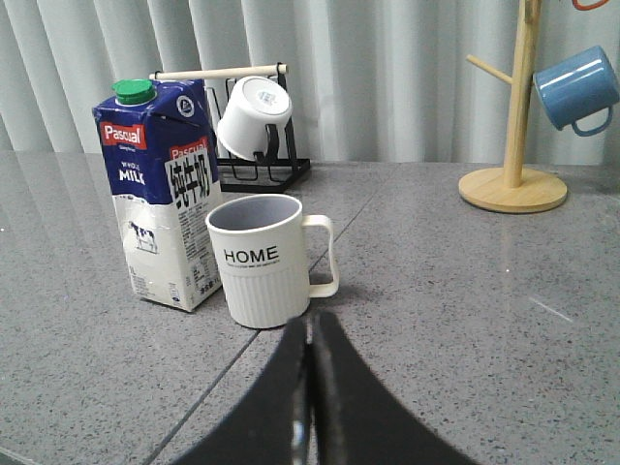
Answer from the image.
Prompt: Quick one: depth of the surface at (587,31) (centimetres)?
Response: 62.1 cm

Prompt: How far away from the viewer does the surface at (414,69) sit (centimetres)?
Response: 72.3 cm

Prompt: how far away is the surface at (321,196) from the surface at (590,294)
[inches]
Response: 14.4 in

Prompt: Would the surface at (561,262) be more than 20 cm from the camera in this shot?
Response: yes

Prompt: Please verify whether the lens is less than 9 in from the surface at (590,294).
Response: no

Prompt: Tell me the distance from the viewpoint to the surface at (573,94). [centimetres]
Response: 51.5 cm

